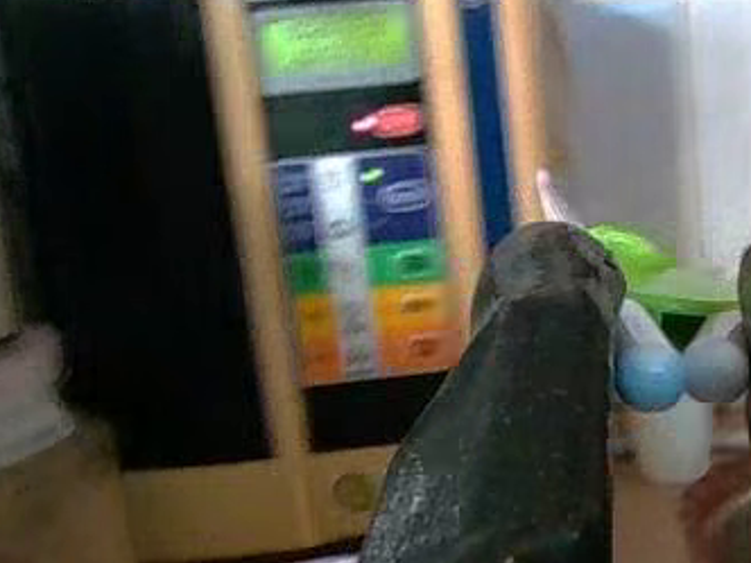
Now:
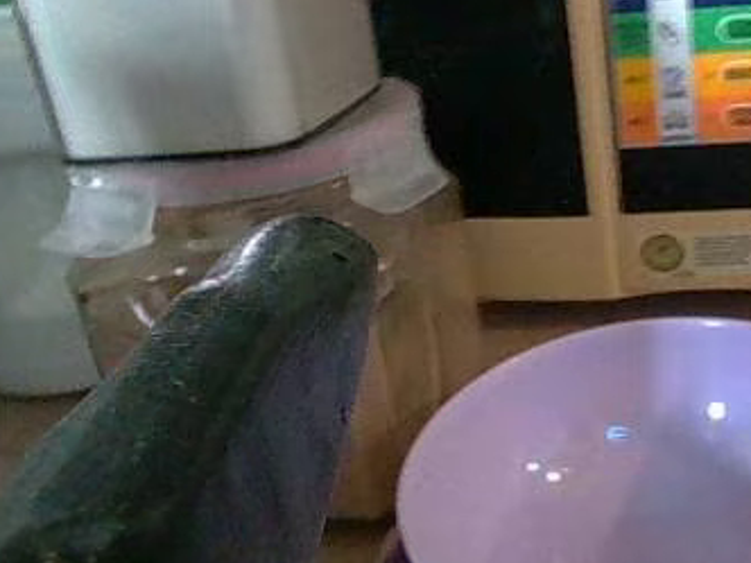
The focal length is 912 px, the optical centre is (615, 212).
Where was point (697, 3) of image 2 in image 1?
[371, 240]
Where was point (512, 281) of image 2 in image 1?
[191, 540]
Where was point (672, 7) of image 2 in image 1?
[346, 246]
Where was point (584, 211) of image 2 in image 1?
[267, 455]
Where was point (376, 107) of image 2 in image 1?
[1, 356]
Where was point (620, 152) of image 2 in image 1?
[303, 390]
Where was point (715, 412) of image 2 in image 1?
out of view
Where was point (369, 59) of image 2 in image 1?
[0, 307]
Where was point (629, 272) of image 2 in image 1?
[321, 517]
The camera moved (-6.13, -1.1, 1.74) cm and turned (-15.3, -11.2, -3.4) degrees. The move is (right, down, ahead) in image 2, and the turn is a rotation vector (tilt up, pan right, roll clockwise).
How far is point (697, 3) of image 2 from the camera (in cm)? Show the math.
Match in image 1: (371, 240)
Lens distortion: small
With the camera's turn undone = (371, 240) rotated by (15.3, 11.2, 3.4) degrees = (557, -15)
Parallax in x = 557 - 697 = -140 px
Pixels from centre = 557 - 615 = -58 px
Depth = (focal length * move right - pixels from centre * move ahead) / parallax = (912 * (-6.13) - (-58) * 1.74) / (-140) = (-5590.56 - (-100.92)) / (-140) = -5489.64 / (-140) = 39.2 cm
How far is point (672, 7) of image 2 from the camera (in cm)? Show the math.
Match in image 1: (346, 246)
Lens distortion: small
With the camera's turn undone = (346, 246) rotated by (15.3, 11.2, 3.4) degrees = (533, -9)
Parallax in x = 533 - 672 = -139 px
Pixels from centre = 533 - 615 = -82 px
Depth = (focal length * move right - pixels from centre * move ahead) / parallax = (912 * (-6.13) - (-82) * 1.74) / (-139) = (-5590.56 - (-142.68)) / (-139) = -5447.88 / (-139) = 39.2 cm
